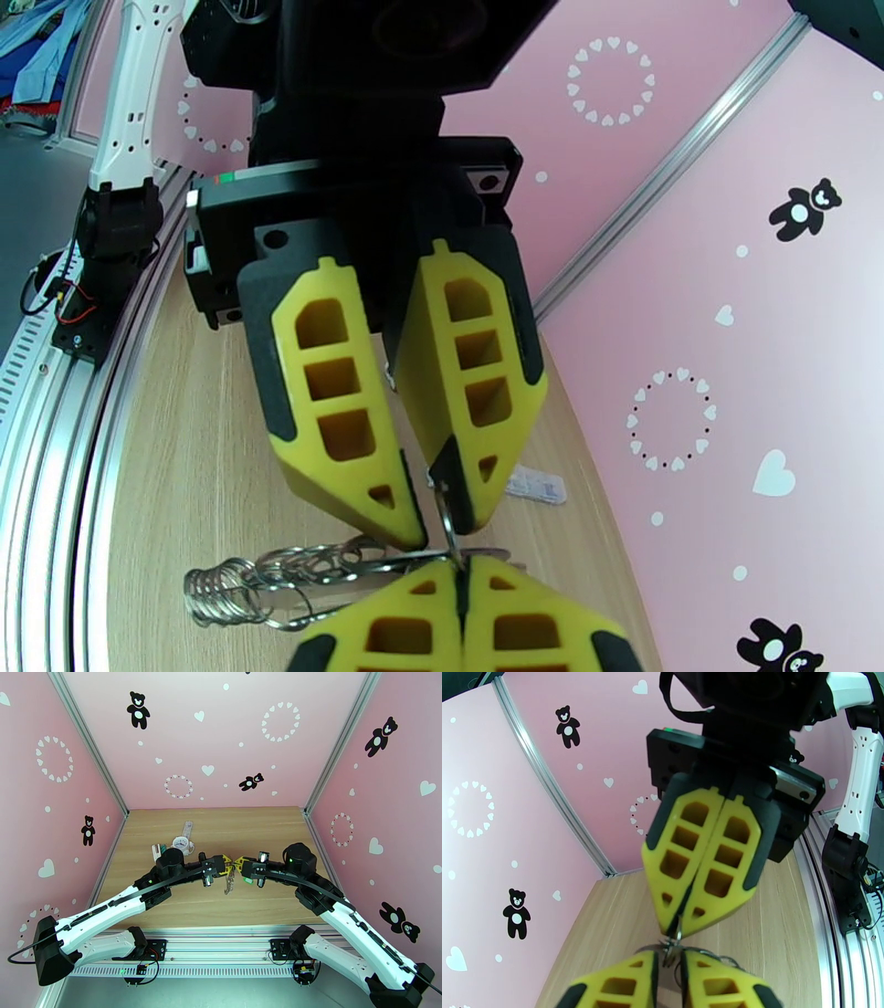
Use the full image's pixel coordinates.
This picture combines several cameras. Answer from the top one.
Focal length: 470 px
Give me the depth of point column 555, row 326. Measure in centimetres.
98 cm

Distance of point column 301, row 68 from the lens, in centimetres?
6 cm

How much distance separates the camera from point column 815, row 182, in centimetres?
56 cm

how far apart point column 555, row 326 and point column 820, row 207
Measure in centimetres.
61 cm

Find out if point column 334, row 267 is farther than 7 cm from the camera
yes

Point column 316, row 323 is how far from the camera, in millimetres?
101 mm

